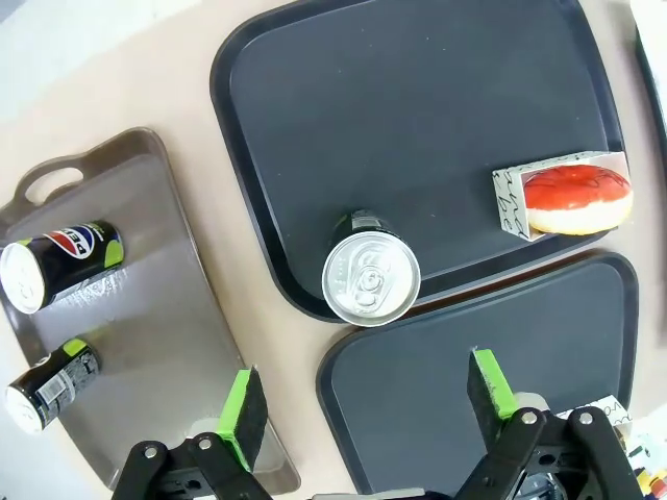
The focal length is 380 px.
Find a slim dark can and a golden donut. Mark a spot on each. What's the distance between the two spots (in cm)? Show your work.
Slim dark can: at (370, 276), depth: about 19.3 cm
Golden donut: at (575, 199), depth: about 21.0 cm
Gap across the image: about 14.7 cm
Depth gap = 21.0 - 19.3 = 1.7 cm
Distance = sqrt(gap across the image^2 + depth gap^2) = sqrt(14.7^2 + 1.7^2) = 14.8 cm
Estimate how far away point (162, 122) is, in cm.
29.1
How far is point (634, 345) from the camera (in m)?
0.317
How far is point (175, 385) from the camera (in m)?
0.346
